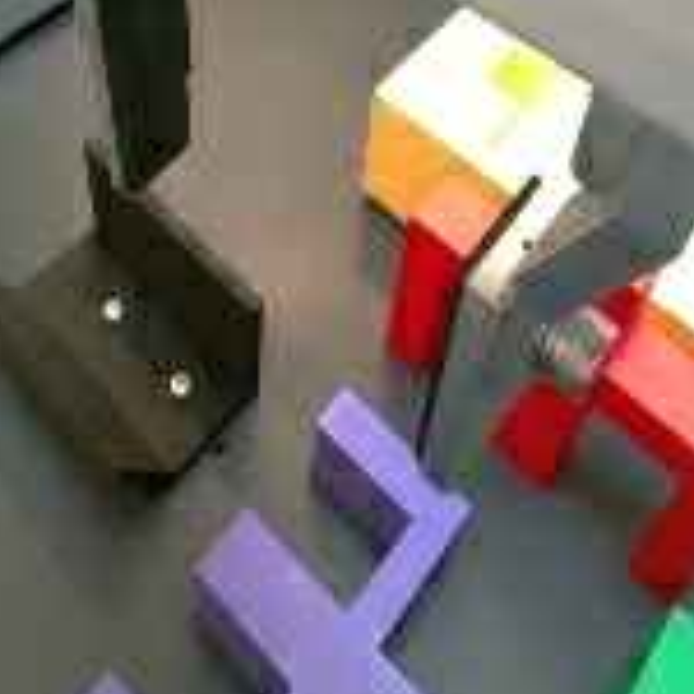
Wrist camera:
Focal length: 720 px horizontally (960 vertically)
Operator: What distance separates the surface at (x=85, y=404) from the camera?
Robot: 31 cm
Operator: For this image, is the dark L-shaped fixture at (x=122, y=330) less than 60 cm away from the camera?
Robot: yes
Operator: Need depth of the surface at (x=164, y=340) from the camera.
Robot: 36 cm
